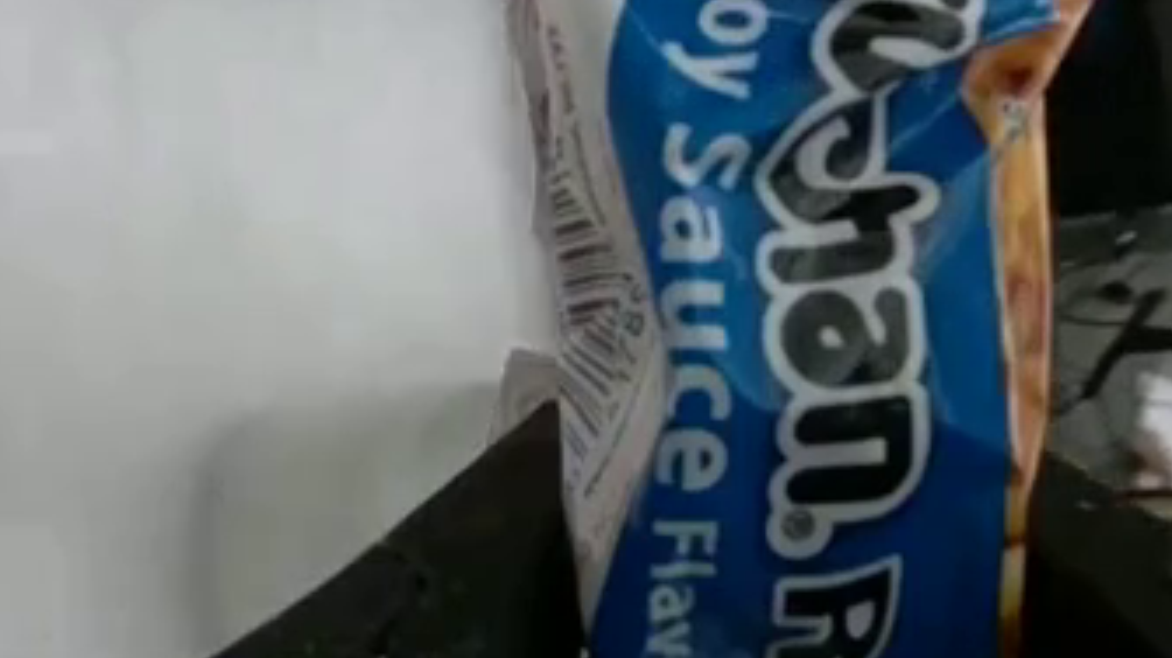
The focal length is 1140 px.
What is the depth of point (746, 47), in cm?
6.8
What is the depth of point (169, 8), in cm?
26.6
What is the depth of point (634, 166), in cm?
6.8
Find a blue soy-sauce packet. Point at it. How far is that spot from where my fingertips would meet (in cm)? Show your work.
Where the fingertips would meet: pixel (728, 438), depth ≈ 10.9 cm
Blue soy-sauce packet: pixel (841, 313), depth ≈ 6.7 cm
Forward = object depth − fingertip depth = 6.7 − 10.9 = -4.2 cm
Right of the fingertips ≈ 0.3 cm
Down from the fingertips ≈ -1.5 cm
Total distance = √(forward² + right² + down²) = √((-4.2)² + 0.3² + (-1.5)²) = 4.5 cm
